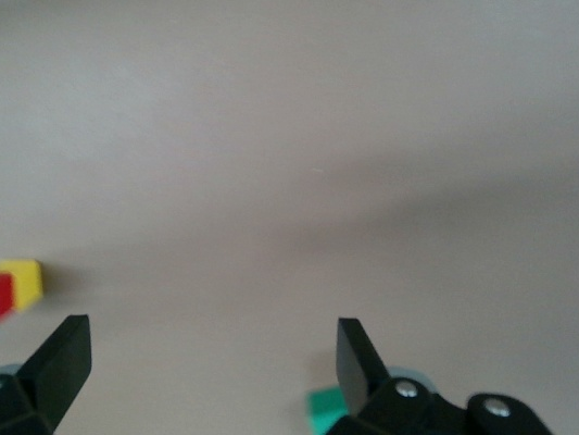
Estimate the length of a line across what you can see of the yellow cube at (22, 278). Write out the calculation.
Real size: about 6.7 cm
Edges: (10, 259), (36, 300)
Size in pixels = sqrt((36 - 10)^2 + (300 - 259)^2) = 49 px
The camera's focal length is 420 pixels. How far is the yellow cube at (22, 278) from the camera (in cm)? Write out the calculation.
Distance from the camera = focal length * real size / size in pixels = 420 * 6.7 / 49 = 57.4 cm
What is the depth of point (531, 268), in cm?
51.2
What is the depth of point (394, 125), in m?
0.50
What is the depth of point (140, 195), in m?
0.54
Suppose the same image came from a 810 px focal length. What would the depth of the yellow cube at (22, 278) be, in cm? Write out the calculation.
Distance from the camera = focal length * real size / size in pixels = 810 * 6.7 / 49 = 110.8 cm
